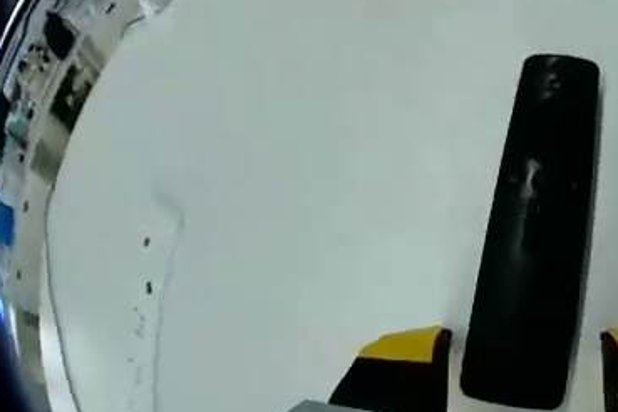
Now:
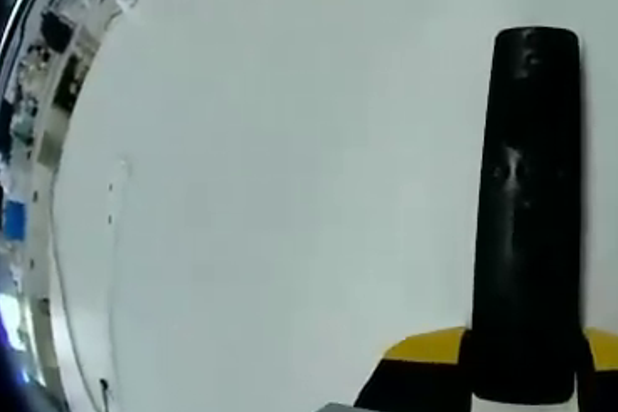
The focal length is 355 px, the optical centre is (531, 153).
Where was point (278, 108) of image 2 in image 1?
hidden
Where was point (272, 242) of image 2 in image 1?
hidden
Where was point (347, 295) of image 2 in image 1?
out of view
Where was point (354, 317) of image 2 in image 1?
out of view
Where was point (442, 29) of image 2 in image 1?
out of view
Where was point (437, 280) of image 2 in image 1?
out of view
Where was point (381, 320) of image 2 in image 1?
out of view
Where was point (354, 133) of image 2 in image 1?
out of view
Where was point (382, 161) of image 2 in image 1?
out of view
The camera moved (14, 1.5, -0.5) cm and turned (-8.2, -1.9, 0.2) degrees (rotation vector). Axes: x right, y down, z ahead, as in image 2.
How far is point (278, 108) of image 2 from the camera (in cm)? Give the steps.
Same point in image 1: hidden, so can't triangulate
Depth by eye ≈ 16.1 cm
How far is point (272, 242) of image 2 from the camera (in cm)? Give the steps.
Same point in image 1: hidden, so can't triangulate
Depth by eye ≈ 13.8 cm
